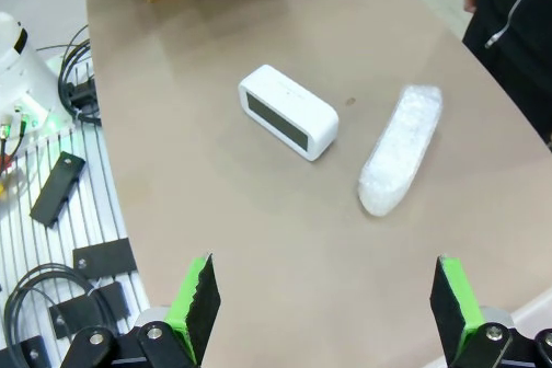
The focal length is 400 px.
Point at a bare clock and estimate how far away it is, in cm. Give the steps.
Location: (287, 111)
Endpoints: (245, 77), (331, 143)
Apparent size = √((331 - 245)² + (143 - 77)²) = 108 px
True size ≈ 14.0 cm
Distance from the camera = focal length × true size / apparent size = 400 × 14.0 / 108 = 51.9 cm
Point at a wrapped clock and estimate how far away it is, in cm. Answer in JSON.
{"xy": [401, 149], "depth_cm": 44.2}
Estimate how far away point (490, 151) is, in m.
0.527
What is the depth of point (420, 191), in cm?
50.1
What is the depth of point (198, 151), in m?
0.535
